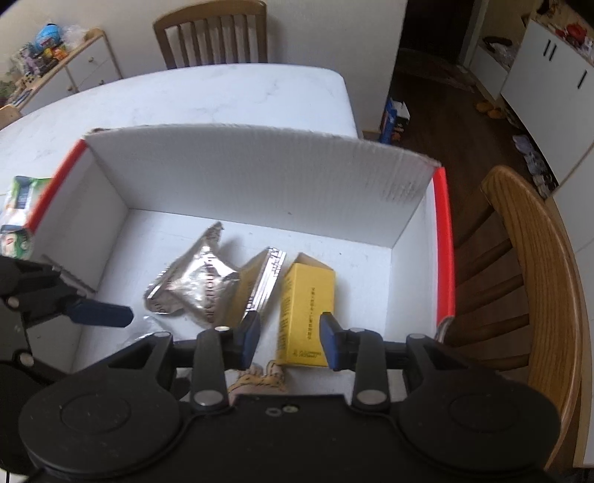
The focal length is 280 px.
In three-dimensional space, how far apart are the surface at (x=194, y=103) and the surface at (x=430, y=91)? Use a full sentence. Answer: In the real scene, the surface at (x=194, y=103) and the surface at (x=430, y=91) are separated by 2080 mm, point to point.
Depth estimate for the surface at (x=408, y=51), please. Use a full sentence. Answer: The depth of the surface at (x=408, y=51) is 1926 mm.
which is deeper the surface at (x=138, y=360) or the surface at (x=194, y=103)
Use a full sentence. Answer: Comparing the surface at (x=138, y=360) with the surface at (x=194, y=103), the object at greater depth is the surface at (x=194, y=103).
